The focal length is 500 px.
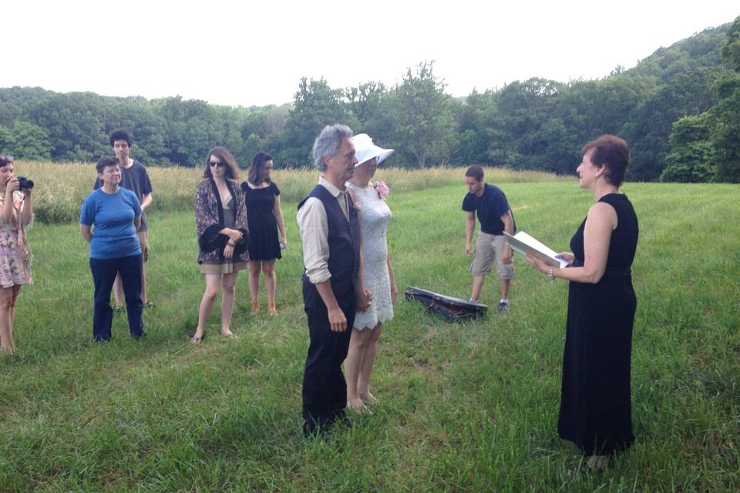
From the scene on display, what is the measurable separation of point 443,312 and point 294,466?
3.10m

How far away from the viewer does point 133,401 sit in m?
4.06

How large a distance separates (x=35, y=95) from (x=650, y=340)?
91119mm

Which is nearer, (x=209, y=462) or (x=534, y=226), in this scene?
(x=209, y=462)

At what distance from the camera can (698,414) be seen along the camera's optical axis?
3.40 m

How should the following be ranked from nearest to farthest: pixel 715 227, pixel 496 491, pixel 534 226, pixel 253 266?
pixel 496 491 → pixel 253 266 → pixel 715 227 → pixel 534 226

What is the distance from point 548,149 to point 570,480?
5958cm

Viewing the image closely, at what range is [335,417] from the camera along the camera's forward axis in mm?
3572

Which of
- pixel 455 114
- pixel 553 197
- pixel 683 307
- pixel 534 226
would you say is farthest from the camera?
pixel 455 114

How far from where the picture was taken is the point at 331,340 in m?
3.35

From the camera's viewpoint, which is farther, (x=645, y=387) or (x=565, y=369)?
(x=645, y=387)

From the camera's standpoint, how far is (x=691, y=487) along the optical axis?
109 inches

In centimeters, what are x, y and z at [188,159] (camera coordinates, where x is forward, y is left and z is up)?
(6919, 2499, 1204)

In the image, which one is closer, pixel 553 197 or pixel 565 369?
pixel 565 369

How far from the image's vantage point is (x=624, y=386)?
2930 mm

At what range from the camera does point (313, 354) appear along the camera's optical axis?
3395 mm

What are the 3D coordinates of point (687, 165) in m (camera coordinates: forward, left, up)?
(39.78, -25.16, 6.44)

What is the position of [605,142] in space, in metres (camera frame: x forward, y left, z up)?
(2.80, -1.31, 0.58)

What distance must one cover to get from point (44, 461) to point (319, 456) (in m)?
1.86

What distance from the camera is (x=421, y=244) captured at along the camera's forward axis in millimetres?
10781

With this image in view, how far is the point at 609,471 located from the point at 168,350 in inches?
172

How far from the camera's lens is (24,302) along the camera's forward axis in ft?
22.5

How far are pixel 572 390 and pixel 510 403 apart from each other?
33.7 inches
